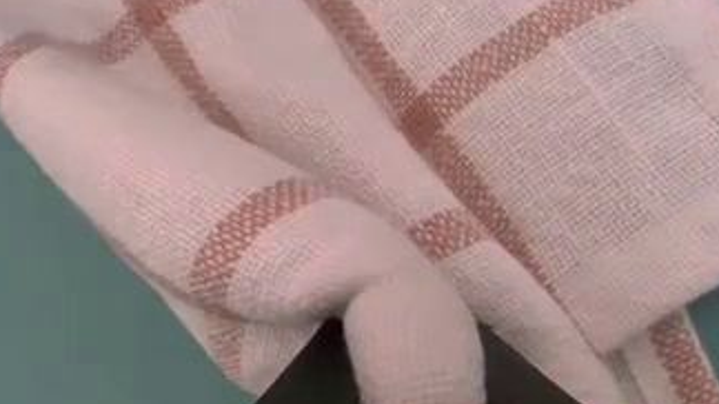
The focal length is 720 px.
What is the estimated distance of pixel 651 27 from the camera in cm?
12.6

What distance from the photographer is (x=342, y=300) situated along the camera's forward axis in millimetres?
100

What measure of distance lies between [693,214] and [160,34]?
101mm

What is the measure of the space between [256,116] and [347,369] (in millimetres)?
60

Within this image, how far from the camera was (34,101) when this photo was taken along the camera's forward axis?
125mm

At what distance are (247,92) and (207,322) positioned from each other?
4.3 centimetres

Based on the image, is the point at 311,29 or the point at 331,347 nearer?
the point at 331,347

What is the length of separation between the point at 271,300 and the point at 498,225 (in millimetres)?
46

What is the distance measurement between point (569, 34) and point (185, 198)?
0.073 metres

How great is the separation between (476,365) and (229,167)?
0.164ft

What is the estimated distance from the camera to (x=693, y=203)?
0.121 meters

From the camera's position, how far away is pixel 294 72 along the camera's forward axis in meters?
0.133

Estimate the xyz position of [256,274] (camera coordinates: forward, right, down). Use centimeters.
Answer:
(10.4, -1.5, 1.1)

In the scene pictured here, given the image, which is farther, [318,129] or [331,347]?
[318,129]

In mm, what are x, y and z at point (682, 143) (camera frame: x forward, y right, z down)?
(123, 54, -10)

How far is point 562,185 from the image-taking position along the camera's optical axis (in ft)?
0.418

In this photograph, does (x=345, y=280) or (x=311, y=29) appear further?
(x=311, y=29)

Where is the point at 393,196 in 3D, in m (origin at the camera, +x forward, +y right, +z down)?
(0.124, 0.006, -0.001)

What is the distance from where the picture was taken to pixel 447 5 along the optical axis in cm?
13.6

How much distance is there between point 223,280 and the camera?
106 millimetres

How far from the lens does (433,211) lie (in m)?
0.124
